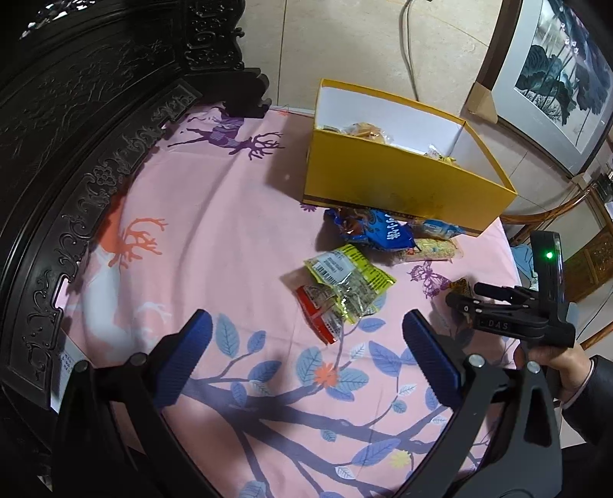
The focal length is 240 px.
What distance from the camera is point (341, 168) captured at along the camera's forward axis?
275 mm

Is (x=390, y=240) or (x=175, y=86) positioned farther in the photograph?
(x=175, y=86)

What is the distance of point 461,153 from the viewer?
1.319ft

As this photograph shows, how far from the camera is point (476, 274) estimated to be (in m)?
0.305

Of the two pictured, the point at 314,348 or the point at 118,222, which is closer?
the point at 314,348

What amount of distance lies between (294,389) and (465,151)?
1.701 ft

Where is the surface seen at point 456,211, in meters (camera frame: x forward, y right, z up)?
(0.305, 0.228, 0.049)

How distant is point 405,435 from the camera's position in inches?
6.95

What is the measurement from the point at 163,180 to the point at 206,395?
327mm

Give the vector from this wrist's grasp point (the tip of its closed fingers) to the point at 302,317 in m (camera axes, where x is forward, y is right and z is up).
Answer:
(0.116, -0.004, -0.045)

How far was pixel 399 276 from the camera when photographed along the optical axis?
0.950 ft

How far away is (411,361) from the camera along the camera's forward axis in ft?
0.744

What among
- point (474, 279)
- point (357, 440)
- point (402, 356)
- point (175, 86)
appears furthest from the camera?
point (175, 86)

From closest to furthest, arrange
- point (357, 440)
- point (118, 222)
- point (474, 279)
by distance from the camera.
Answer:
point (357, 440)
point (118, 222)
point (474, 279)

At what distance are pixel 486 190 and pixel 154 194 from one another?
0.497 m

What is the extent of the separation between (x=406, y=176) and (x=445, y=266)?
0.486 ft

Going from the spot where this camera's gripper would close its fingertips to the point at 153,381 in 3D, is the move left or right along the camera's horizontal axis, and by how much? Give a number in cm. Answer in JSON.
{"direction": "left", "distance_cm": 5.2}

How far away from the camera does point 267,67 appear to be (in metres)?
0.436

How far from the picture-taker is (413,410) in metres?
0.194

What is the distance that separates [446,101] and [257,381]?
2.255 ft

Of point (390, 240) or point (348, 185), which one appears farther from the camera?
point (348, 185)

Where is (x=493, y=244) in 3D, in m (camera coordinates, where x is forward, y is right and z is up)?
(0.345, 0.357, -0.001)

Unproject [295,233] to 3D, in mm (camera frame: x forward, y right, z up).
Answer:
(307, -13, 14)

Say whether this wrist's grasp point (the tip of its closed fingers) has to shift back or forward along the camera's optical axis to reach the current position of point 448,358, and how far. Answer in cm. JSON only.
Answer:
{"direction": "back", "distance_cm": 6.2}

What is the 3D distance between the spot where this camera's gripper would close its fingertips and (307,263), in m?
0.103

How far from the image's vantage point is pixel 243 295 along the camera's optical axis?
0.252m

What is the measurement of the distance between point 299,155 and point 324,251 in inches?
7.96
